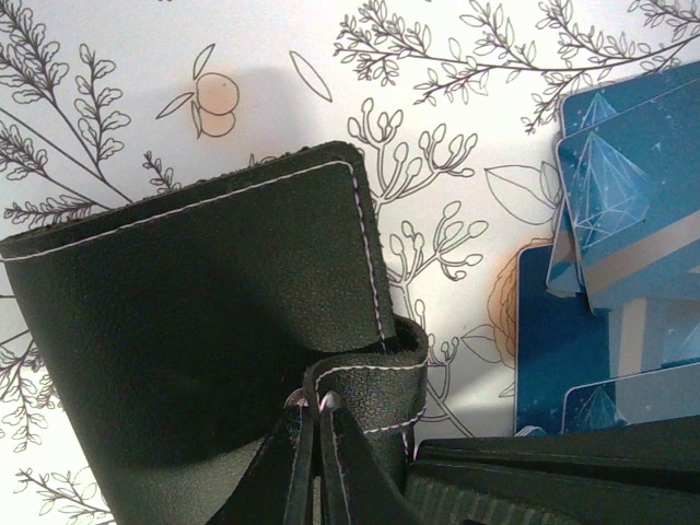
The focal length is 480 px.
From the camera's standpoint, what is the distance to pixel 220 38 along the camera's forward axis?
99 millimetres

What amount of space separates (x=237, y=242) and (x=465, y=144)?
6.5 cm

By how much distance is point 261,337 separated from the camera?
10.0 centimetres

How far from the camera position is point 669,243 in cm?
14.9

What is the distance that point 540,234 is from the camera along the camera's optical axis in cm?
13.7

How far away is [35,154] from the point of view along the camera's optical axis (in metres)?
0.092

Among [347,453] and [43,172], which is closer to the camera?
[347,453]

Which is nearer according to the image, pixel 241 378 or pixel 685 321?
pixel 241 378

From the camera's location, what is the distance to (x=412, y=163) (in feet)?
0.392

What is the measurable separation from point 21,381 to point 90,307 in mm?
35

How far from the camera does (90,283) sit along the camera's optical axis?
0.281 ft

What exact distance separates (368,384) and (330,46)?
0.076 meters

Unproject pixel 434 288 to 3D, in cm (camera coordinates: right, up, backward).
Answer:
(2.3, -0.7, -13.0)

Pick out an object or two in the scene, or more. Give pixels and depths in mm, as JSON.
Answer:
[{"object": "card holder", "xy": [195, 317], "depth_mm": 94}]

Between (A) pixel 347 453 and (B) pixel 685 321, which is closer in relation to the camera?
(A) pixel 347 453

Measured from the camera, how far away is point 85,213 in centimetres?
9.8

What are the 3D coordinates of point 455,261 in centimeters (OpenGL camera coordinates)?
(2.8, 0.0, -13.0)

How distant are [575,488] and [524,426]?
4.8 cm
